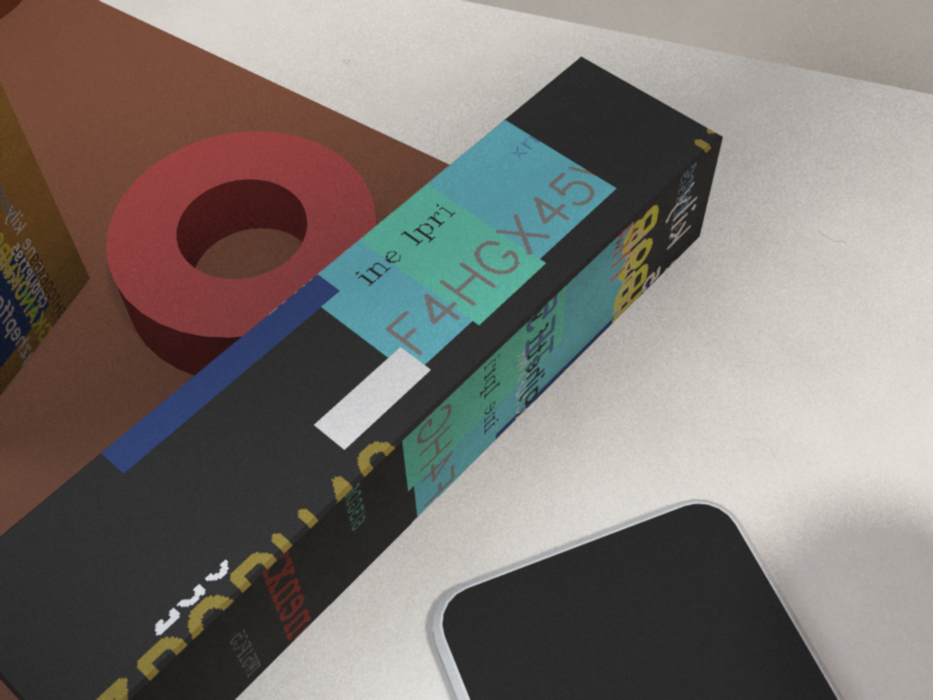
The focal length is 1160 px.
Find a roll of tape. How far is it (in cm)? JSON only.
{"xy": [217, 208], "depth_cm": 29.8}
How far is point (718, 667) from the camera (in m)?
0.232
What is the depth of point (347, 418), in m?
0.231
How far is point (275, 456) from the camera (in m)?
0.226
